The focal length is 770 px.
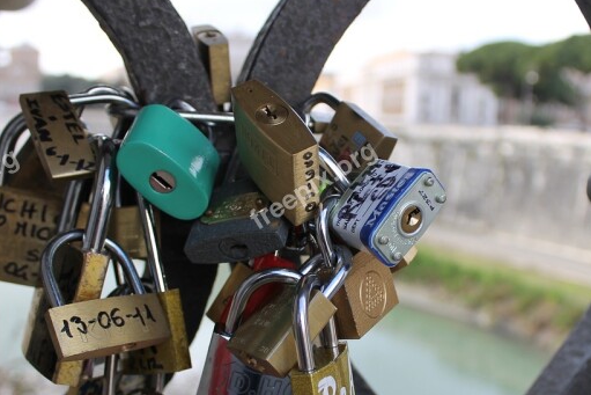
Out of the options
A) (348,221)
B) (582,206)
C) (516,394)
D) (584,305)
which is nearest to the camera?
(348,221)

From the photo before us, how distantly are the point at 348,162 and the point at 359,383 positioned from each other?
0.11 metres

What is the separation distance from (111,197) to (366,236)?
0.37ft

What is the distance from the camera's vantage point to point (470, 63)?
1883cm

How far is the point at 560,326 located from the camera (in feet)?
19.6

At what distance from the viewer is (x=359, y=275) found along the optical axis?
323 millimetres

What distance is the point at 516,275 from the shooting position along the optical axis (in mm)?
7198

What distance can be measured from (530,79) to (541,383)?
1894 centimetres

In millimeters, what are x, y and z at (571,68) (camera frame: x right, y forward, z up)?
(6325, 17347, 2944)

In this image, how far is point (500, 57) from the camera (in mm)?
18349

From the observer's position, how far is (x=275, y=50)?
351 mm

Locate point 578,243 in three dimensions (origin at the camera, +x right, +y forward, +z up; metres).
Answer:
(2.95, 7.84, -0.48)

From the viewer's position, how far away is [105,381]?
0.35 metres

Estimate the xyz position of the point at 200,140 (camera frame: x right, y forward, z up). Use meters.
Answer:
(-0.04, 0.33, 0.02)

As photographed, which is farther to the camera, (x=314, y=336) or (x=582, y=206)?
(x=582, y=206)

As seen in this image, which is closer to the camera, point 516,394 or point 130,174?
point 130,174

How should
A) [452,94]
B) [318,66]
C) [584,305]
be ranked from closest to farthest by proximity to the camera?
[318,66]
[584,305]
[452,94]

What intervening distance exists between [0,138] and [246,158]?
120 mm

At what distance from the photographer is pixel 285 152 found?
29 centimetres

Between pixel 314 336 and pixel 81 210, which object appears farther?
pixel 81 210

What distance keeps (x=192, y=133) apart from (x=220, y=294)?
7 centimetres

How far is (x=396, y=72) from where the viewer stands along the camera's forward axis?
1694 centimetres

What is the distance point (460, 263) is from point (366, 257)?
24.7ft
